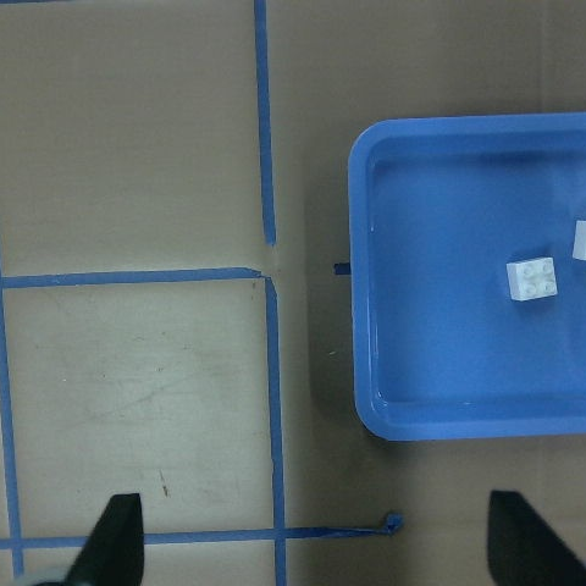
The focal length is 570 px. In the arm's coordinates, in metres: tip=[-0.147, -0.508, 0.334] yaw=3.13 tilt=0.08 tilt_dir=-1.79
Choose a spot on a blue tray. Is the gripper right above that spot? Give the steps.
Blue tray: at (457, 198)
Going straight down, the gripper lands at: (285, 345)
Gap right in the picture ≈ 0.152 m
Gap up in the picture ≈ 0.126 m
Picture right, in the arm's axes = (cos(yaw), sin(yaw)) = (cos(3.13), sin(3.13)) = (-1.000, 0.012)
Picture up, in the arm's axes = (-sin(yaw), cos(yaw)) = (-0.012, -1.000)
Move = gap right * picture right + gap up * picture up = 0.152 * (-1.000, 0.012) + 0.126 * (-0.012, -1.000) = (-0.154, -0.124) m
Goal = tip + move = (-0.147, -0.508) + (-0.154, -0.124) = (-0.301, -0.632) m
Length of the move = sqrt((-0.154)^2 + (-0.124)^2) = 0.198 m
Lined up (within 0.02 m)? 0.198 >= 0.02, so no
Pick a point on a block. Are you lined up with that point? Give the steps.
Block: at (532, 277)
Going straight down, the gripper lands at: (285, 345)
Gap right in the picture ≈ 0.208 m
Gap up in the picture ≈ 0.055 m
Picture right, in the arm's axes = (cos(yaw), sin(yaw)) = (cos(3.13), sin(3.13)) = (-1.000, 0.012)
Picture up, in the arm's axes = (-sin(yaw), cos(yaw)) = (-0.012, -1.000)
Move = gap right * picture right + gap up * picture up = 0.208 * (-1.000, 0.012) + 0.055 * (-0.012, -1.000) = (-0.209, -0.053) m
Goal = tip + move = (-0.147, -0.508) + (-0.209, -0.053) = (-0.356, -0.561) m
Length of the move = sqrt((-0.209)^2 + (-0.053)^2) = 0.216 m
Lined up (within 0.02 m)? 0.216 >= 0.02, so no
